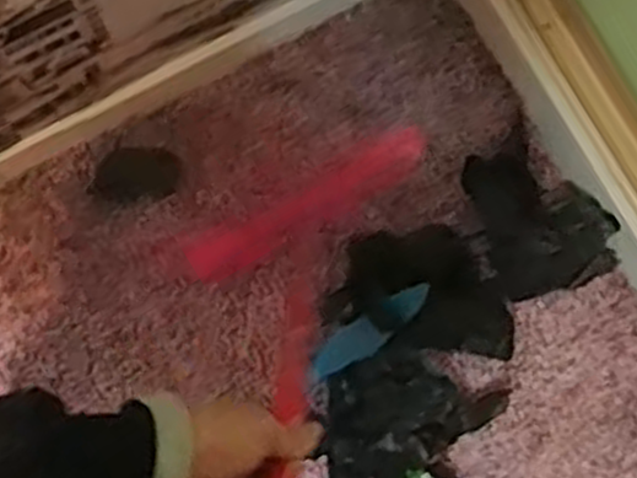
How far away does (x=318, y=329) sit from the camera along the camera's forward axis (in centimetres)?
124.9

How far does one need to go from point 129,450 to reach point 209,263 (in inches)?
30.80

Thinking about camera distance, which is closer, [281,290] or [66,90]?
[66,90]

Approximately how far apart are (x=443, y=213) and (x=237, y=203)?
27.1 cm

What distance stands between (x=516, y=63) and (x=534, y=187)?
165 millimetres

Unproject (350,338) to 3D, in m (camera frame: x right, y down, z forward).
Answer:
(0.040, 0.124, 1.221)

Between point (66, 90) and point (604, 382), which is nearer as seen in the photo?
point (66, 90)

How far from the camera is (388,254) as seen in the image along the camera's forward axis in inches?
49.47

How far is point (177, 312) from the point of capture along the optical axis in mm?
1229

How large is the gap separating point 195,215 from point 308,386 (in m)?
0.26

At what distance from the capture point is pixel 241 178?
127.5cm

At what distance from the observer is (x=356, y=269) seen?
1257 mm

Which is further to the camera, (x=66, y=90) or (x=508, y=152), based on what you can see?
(x=508, y=152)

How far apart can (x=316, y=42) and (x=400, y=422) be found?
1.697 ft

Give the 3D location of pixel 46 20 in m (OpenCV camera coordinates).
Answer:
(-0.270, -0.216, 0.953)

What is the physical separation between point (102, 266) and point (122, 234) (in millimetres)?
48

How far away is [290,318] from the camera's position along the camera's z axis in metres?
1.25

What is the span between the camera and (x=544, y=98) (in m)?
1.28

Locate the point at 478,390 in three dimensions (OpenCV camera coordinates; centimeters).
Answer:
(20.2, 19.1, 123.9)

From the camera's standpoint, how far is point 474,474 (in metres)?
1.24

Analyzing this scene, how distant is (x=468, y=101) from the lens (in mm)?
1319
